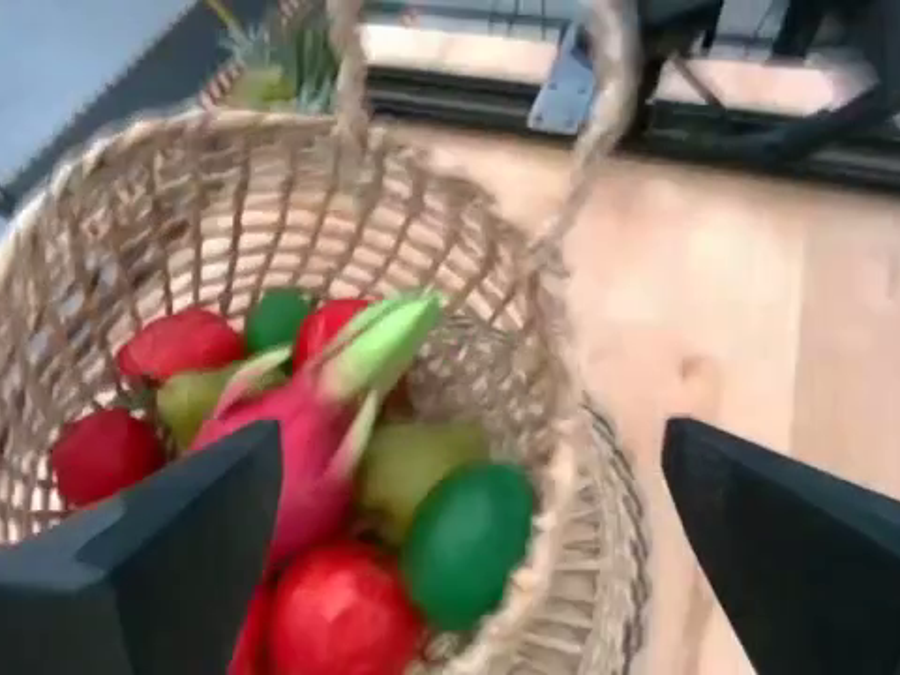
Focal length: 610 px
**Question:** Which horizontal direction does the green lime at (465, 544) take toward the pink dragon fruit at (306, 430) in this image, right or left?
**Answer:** left

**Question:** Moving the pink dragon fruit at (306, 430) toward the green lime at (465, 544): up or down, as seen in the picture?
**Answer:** down

